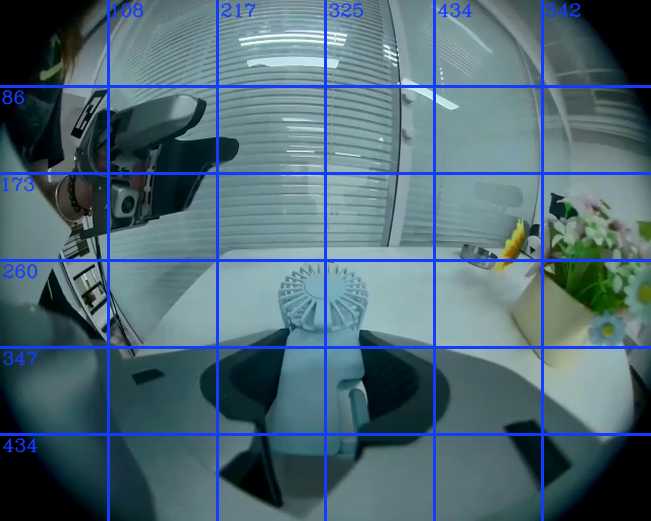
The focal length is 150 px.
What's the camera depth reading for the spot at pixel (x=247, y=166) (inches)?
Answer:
11 inches
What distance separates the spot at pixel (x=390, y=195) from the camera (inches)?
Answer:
14 inches
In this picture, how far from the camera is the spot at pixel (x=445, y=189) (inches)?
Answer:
14 inches
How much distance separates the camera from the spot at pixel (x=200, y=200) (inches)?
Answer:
12 inches
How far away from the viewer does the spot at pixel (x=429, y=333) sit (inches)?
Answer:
5 inches
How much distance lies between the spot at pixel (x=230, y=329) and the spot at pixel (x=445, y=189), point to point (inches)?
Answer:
21 inches
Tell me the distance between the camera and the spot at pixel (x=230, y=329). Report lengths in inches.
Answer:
5 inches
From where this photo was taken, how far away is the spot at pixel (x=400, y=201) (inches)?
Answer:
13 inches
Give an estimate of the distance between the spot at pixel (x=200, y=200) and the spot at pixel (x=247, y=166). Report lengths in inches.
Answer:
6 inches
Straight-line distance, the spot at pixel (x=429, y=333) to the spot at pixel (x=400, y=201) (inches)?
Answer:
12 inches
